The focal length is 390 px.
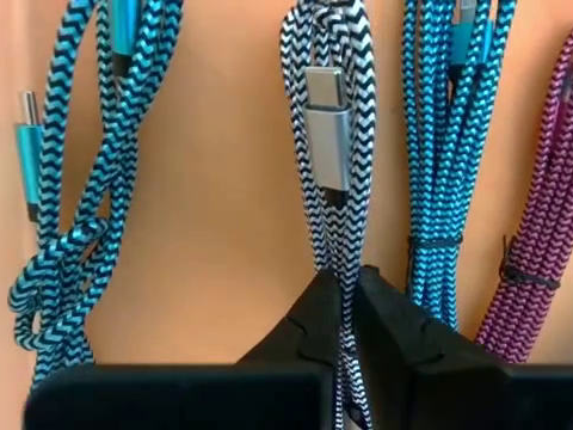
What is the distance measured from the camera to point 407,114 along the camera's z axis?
10.8 centimetres

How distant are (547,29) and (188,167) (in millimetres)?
117

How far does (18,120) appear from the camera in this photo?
3.72 inches

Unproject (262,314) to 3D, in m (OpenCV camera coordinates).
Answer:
(-0.008, 0.032, 0.124)

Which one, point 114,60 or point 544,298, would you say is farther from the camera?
point 544,298

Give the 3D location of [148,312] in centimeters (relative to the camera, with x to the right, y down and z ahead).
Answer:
(-4.1, 2.9, 11.7)

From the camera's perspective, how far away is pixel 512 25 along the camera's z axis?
11.3 centimetres

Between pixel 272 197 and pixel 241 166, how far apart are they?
0.042 ft

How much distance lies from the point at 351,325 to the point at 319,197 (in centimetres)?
3.3

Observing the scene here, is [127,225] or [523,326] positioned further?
[523,326]

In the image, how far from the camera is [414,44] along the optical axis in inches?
4.04

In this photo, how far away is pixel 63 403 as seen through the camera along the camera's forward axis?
37mm

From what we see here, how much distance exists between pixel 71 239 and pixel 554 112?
13.9cm

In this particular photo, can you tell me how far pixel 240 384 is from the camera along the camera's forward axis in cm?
3.5

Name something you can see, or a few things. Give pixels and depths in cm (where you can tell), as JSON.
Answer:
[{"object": "black-and-white braided cable", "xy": [325, 48]}, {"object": "silver plug", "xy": [327, 120], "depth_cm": 8.7}]

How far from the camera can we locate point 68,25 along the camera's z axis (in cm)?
8.0

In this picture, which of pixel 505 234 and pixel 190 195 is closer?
pixel 190 195

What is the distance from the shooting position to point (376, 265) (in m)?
0.13
